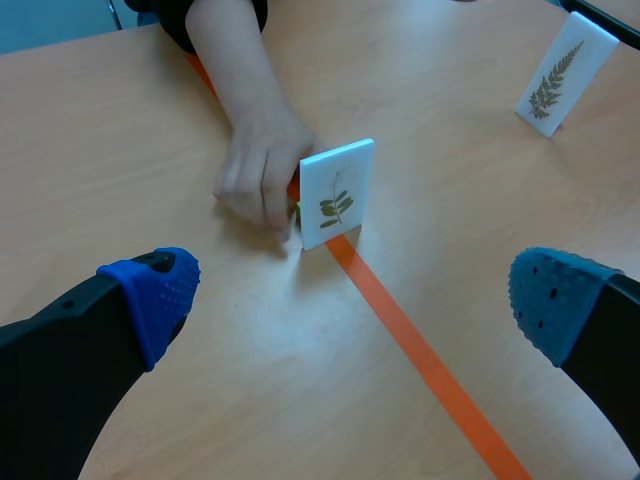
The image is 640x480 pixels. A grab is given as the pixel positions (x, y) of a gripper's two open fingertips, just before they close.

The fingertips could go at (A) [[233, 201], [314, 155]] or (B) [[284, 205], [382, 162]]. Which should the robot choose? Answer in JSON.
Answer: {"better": "B", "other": "misses"}

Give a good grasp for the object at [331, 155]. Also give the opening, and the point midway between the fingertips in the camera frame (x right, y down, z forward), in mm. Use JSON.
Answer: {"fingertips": [[285, 198], [383, 169]], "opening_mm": 79, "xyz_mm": [9, -47, 287]}

